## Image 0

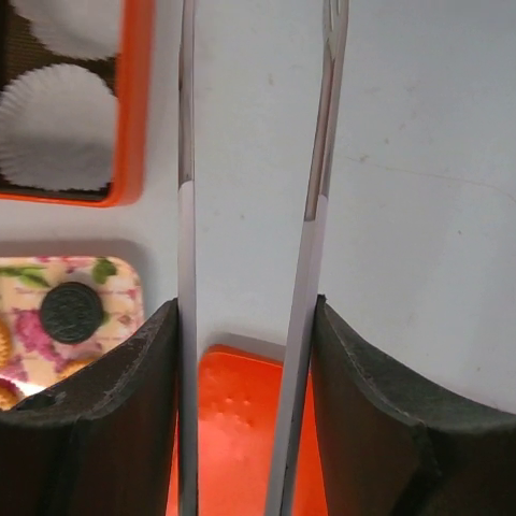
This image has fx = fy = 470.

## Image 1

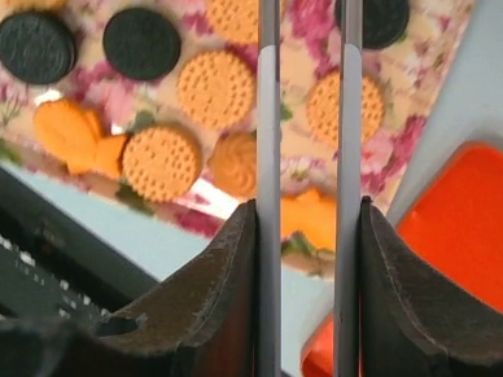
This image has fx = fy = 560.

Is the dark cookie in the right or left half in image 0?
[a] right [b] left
b
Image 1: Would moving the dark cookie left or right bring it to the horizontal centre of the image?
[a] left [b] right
b
